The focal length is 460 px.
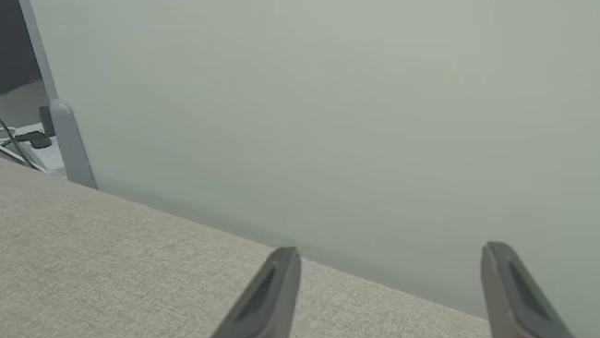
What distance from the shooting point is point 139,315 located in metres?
0.21

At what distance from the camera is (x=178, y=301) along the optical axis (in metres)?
0.22

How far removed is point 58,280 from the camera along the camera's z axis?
0.23 metres

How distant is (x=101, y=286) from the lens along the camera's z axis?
0.739ft

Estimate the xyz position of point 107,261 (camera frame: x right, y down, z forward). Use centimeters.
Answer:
(-9.4, 4.7, 24.3)

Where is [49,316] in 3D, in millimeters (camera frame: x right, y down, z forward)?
(-105, 63, 208)

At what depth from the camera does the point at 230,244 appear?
26.3 cm

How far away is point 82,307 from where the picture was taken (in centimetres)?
21.2

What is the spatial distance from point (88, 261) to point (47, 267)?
0.056 ft

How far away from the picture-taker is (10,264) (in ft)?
0.79

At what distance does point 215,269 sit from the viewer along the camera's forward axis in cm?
24.1

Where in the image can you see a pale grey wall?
(440, 32)
